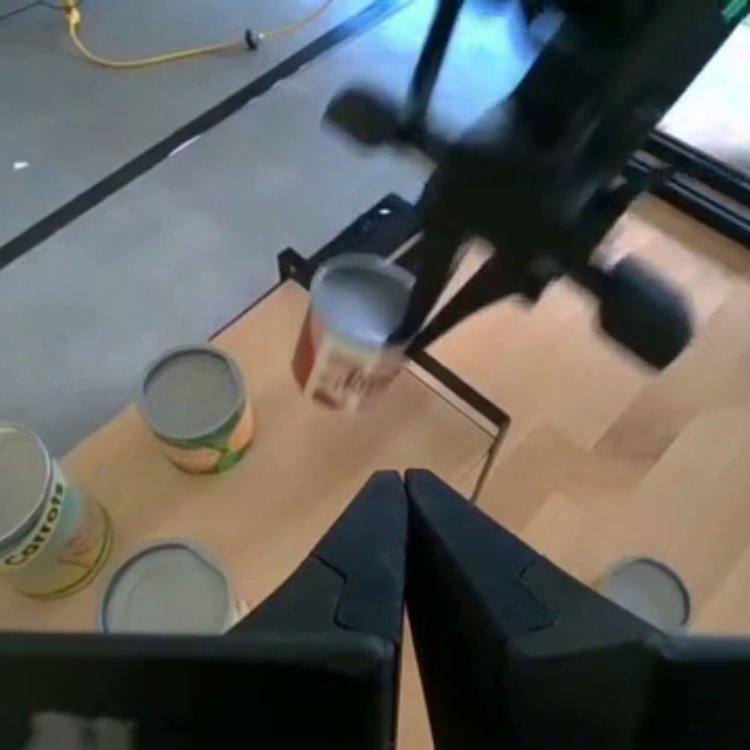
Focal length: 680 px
Q1. Knock the green-and-orange can at pixel column 194, row 407 into the short can at pixel column 1, row 511: which way does the short can at pixel column 1, row 511 go on camera, right or left?
A1. Left

Q2. Does nudging the green-and-orange can at pixel column 194, row 407 on its right side, as the camera sees it, move it closer or farther, relative to the short can at pixel column 1, row 511?
A2. Closer

